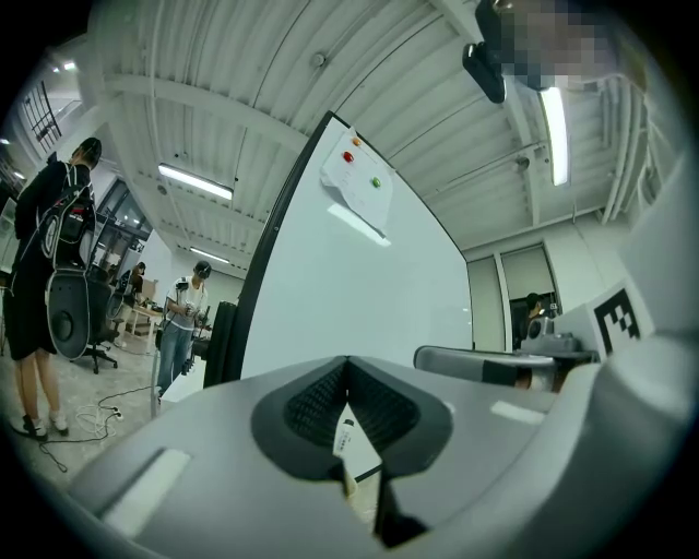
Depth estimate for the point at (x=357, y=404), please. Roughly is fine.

About 10 centimetres

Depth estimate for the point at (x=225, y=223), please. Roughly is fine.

About 266 centimetres

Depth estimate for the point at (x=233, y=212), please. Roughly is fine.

About 242 centimetres

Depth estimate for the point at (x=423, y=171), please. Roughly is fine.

About 148 centimetres

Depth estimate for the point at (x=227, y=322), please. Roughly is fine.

About 15 centimetres

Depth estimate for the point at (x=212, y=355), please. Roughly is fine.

About 13 centimetres

